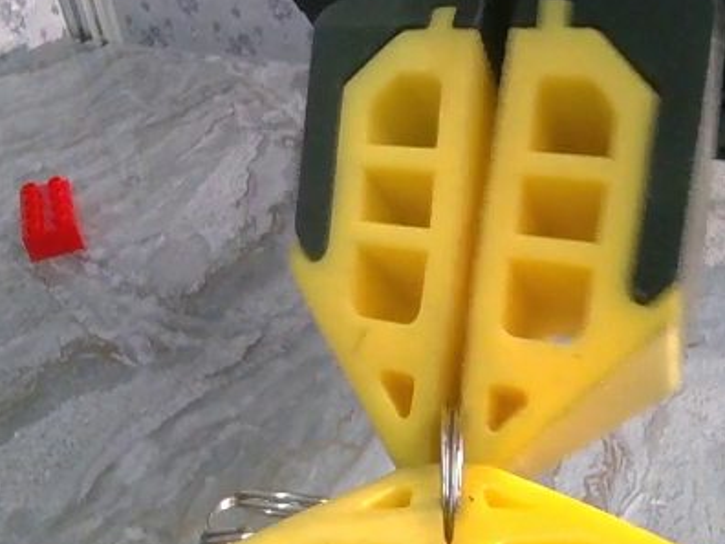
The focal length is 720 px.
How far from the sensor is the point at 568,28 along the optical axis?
0.089 metres

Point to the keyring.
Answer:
(453, 456)

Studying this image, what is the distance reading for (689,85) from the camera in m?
0.082

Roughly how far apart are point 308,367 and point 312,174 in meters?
0.281

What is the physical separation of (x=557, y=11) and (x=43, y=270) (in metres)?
0.433

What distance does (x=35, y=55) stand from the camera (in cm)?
75.8

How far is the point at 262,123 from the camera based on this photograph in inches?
23.70

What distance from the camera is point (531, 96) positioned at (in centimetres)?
9.1

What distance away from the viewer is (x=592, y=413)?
3.55 inches

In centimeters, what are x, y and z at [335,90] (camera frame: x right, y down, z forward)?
(-0.4, -2.6, 10.3)

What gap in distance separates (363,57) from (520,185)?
30mm

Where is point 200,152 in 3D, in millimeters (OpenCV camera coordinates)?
(-124, -93, 567)

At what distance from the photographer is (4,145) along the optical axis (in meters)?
0.599

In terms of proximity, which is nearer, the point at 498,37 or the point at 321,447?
the point at 498,37

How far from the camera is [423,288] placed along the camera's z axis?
9.5 cm

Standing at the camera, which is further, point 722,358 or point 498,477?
point 722,358

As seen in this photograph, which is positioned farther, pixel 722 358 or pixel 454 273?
pixel 722 358

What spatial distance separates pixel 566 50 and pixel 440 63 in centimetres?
1.7
